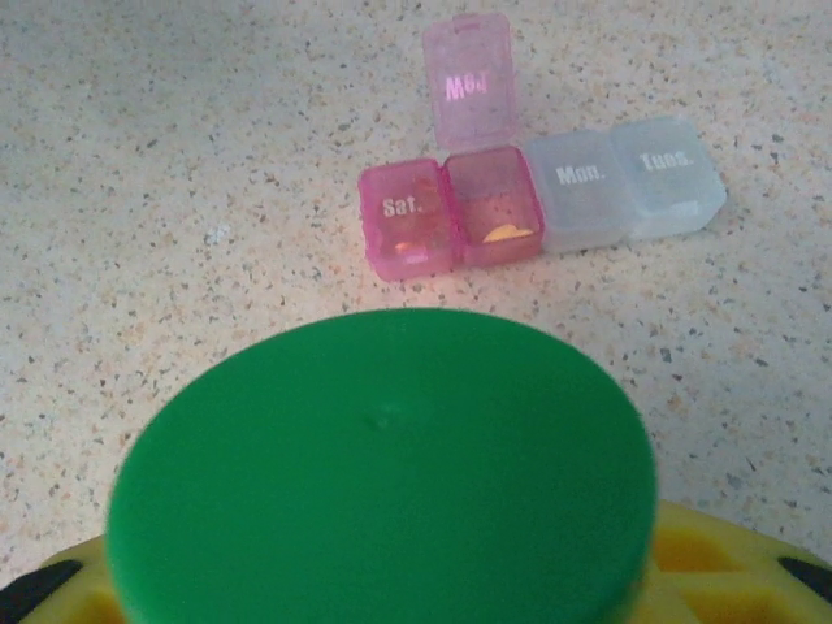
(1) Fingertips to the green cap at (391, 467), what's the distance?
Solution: I'd put it at 40 millimetres.
